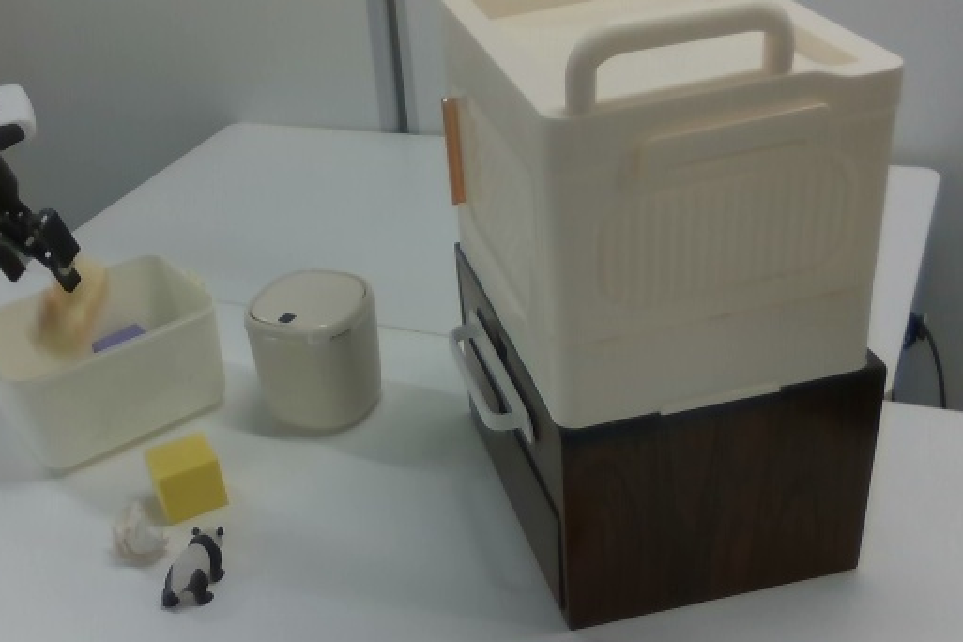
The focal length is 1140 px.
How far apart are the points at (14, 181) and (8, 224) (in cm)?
4.3
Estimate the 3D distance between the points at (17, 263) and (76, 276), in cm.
8.4
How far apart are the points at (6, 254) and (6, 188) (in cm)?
12.7
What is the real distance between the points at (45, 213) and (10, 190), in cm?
3.9
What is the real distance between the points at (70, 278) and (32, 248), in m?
0.053
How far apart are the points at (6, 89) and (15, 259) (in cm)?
20.8
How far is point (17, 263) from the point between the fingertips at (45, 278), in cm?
3.9
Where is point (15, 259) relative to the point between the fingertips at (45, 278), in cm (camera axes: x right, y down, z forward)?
-3.4, -2.1, 0.7
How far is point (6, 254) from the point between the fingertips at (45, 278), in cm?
4.8
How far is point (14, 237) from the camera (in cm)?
112.6
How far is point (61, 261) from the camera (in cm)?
113.5
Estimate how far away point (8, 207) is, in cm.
109.8
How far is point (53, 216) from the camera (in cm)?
110.9
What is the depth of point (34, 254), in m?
1.137
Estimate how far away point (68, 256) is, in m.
1.139
